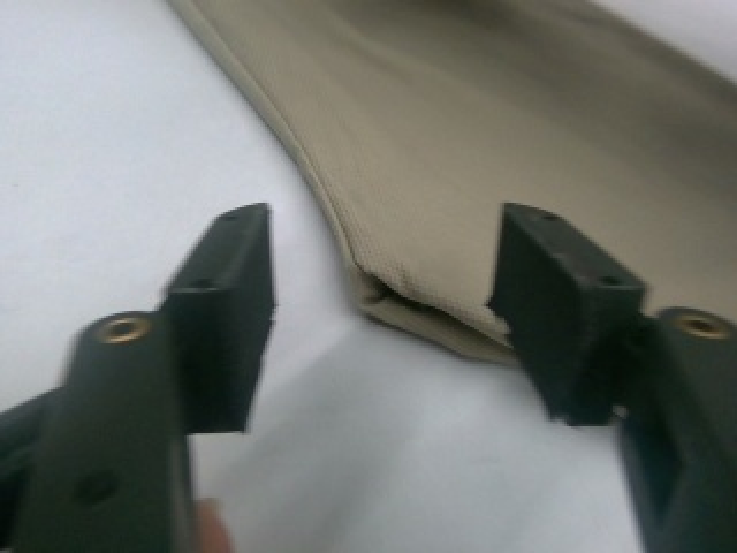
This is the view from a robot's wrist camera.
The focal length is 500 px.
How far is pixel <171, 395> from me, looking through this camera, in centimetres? About 6.2 cm
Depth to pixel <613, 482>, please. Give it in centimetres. About 12.0 cm
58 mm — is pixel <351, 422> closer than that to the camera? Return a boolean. False
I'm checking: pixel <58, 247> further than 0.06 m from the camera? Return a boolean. True
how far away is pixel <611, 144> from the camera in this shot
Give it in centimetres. About 18.7 cm
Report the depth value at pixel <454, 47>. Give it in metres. About 0.206 m
